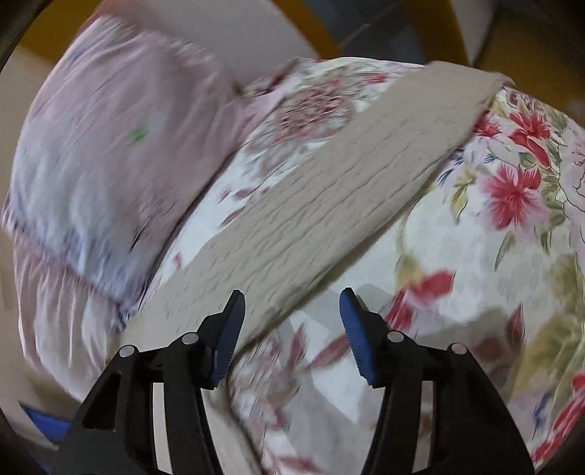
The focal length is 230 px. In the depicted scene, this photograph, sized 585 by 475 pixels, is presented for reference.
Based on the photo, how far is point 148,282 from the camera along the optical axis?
1.098 ft

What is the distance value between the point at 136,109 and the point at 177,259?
0.718 feet

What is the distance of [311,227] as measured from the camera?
0.172m

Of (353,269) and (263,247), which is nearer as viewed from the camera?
(353,269)

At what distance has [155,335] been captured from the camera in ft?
0.842

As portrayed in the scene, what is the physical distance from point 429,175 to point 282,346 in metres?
0.153

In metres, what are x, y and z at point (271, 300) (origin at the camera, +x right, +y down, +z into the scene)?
(-0.015, 0.048, 0.167)

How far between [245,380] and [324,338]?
8.1 cm

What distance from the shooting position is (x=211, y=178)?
1.008 ft

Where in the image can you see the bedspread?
(494, 256)

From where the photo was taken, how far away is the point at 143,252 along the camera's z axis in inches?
11.76

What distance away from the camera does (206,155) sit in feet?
0.919

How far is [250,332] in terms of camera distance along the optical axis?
0.168 meters

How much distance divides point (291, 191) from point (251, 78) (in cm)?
29.3

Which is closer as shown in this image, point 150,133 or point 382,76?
point 382,76

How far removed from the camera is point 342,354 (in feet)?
0.394

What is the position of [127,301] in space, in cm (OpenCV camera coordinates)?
(-30.0, 11.8, 32.1)

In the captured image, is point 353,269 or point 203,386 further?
point 353,269
